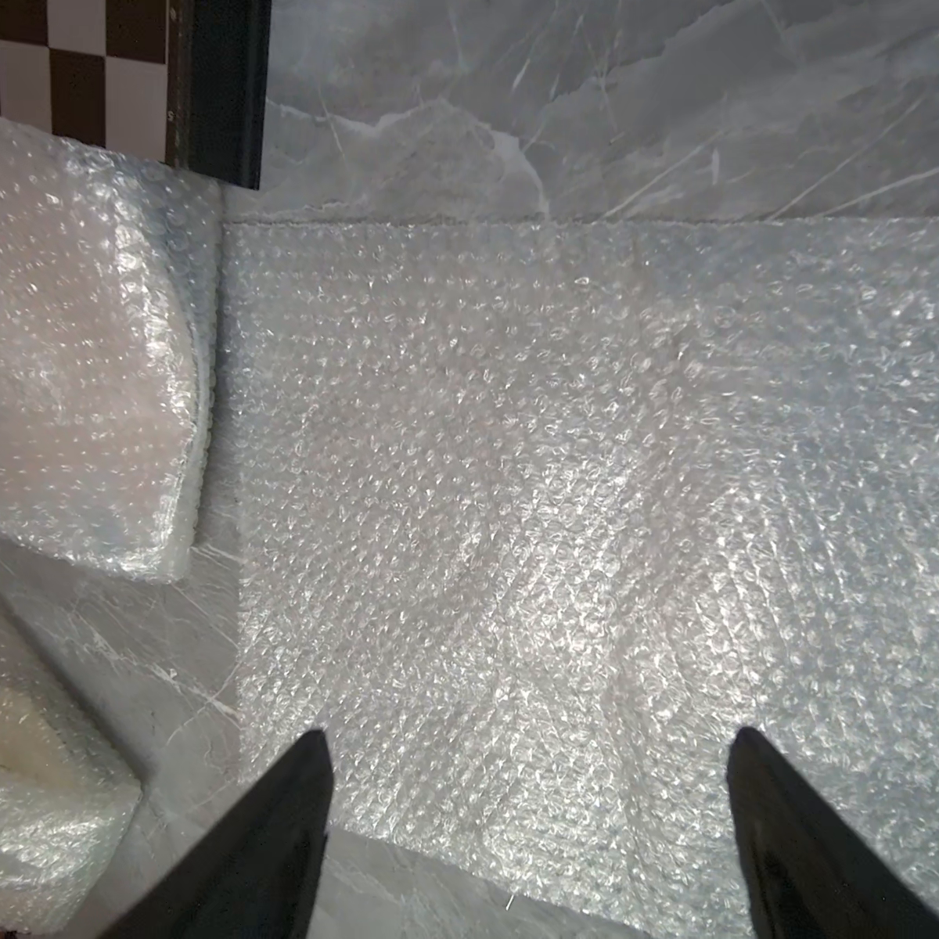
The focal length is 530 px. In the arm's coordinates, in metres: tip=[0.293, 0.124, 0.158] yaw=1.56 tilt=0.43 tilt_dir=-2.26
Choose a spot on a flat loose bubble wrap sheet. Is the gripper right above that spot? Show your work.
Flat loose bubble wrap sheet: at (688, 487)
Spot straight below the gripper: (647, 517)
Offset right in the image ≈ 0.016 m
Offset up in the image ≈ 0.014 m
Image right, in the arm's axes = (cos(yaw), sin(yaw)) = (cos(1.56), sin(1.56)) = (0.011, 1.000)
Image up, in the arm's axes = (-sin(yaw), cos(yaw)) = (-1.000, 0.011)
Move = offset right × image right + offset up × image up = 0.016 × (0.011, 1.000) + 0.014 × (-1.000, 0.011) = (-0.014, 0.016) m
Target = tip + move = (0.293, 0.124) + (-0.014, 0.016) = (0.279, 0.140) m
Length of the move = √((-0.014)² + 0.016²) = 0.021 m
Lined up (within 0.02 m)? 0.021 ≥ 0.02, so no
